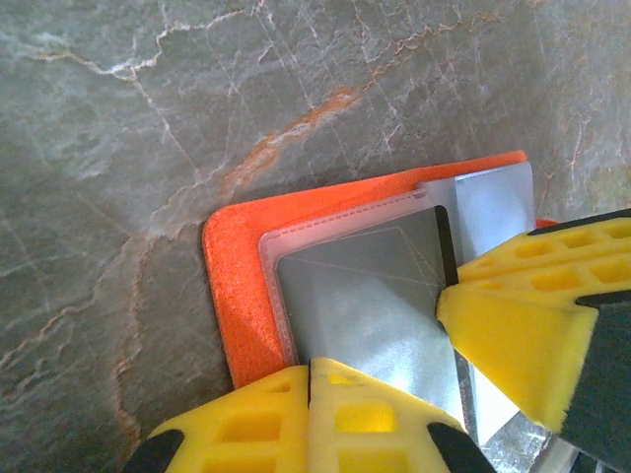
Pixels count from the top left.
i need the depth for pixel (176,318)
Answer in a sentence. I'd estimate 7.9 centimetres.
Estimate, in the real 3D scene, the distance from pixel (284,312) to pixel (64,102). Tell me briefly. 6.0 centimetres or so.
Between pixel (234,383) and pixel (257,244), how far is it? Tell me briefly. Just about 3.1 centimetres.
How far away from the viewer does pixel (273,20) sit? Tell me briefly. Maybe 9.4 centimetres.
